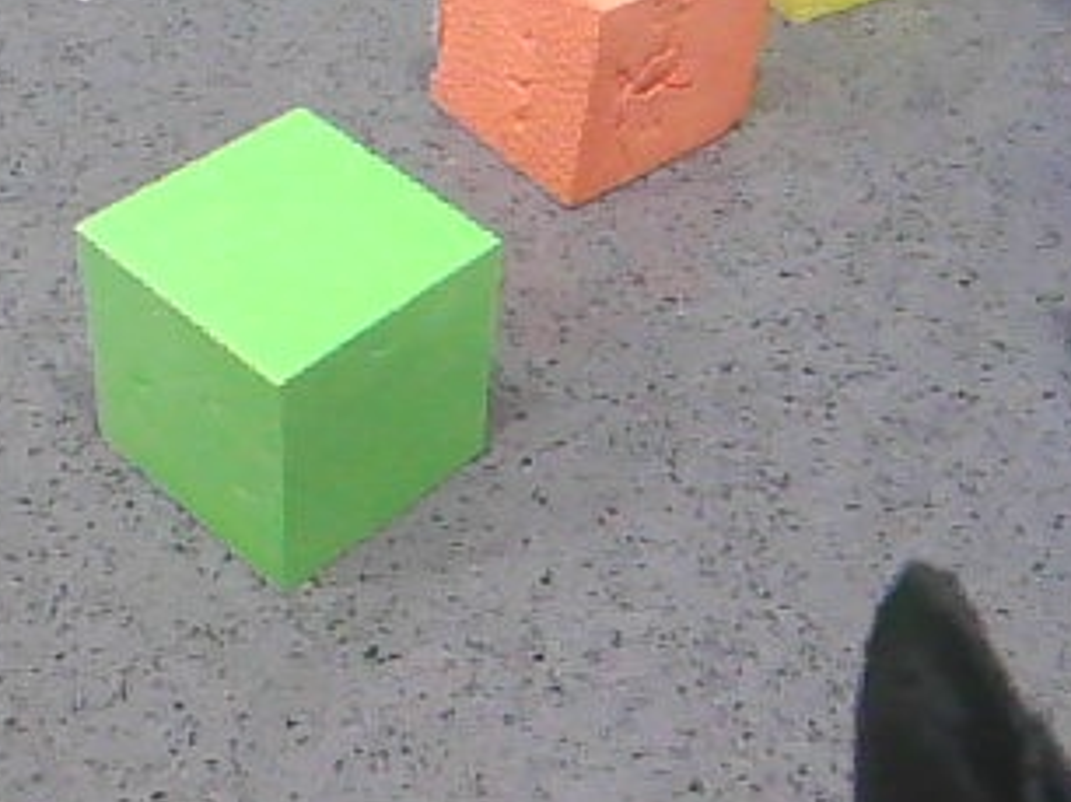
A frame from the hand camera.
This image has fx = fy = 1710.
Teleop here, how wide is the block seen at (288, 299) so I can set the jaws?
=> About 3.5 inches.
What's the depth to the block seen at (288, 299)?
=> About 12.7 inches.
